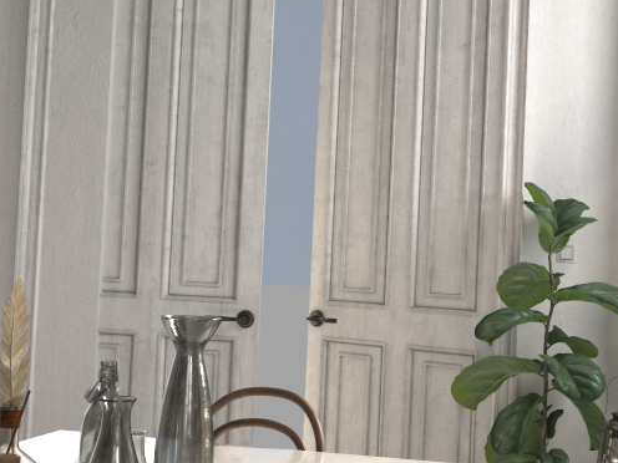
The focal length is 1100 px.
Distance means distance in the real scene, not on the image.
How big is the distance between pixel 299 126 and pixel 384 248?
42099mm

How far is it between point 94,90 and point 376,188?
1.42m

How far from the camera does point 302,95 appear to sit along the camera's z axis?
46.6m

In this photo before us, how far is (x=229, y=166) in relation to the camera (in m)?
5.13

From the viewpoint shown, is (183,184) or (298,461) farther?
(183,184)

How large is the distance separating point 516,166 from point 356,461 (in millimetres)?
2284

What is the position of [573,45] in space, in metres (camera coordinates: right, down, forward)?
(1.14, -0.80, 4.68)

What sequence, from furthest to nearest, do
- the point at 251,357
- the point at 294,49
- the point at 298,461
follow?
1. the point at 294,49
2. the point at 251,357
3. the point at 298,461

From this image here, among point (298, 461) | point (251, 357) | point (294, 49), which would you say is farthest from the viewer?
point (294, 49)

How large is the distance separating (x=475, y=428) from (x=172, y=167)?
1.83m

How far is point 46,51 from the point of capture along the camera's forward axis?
211 inches

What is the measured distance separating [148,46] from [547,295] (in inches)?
88.8

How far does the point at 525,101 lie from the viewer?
4686 mm

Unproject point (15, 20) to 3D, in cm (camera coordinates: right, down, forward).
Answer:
(-142, -102, 542)

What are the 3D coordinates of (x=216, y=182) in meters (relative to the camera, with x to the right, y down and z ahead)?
(-0.43, -0.23, 5.15)

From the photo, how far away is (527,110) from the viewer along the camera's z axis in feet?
15.5

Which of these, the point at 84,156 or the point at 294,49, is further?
the point at 294,49

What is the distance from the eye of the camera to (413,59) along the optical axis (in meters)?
5.08

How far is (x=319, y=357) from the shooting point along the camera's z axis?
5.34 metres

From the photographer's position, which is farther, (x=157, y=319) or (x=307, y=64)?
(x=307, y=64)

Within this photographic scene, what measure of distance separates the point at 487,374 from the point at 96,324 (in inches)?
74.2

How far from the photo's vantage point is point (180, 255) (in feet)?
17.0

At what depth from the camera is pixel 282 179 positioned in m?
47.2
